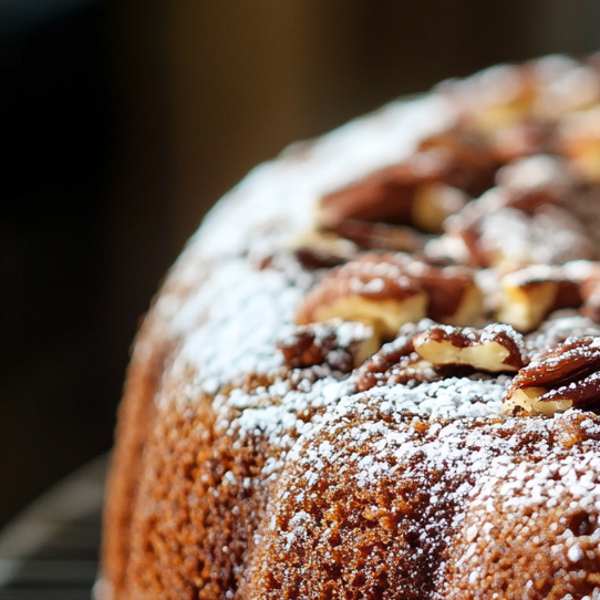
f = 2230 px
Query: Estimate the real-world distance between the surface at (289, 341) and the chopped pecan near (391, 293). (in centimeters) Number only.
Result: 1.8
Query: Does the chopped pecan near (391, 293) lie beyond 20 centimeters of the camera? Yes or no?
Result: Yes.
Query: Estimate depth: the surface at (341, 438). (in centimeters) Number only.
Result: 33.3
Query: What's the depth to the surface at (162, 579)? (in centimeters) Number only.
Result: 35.9
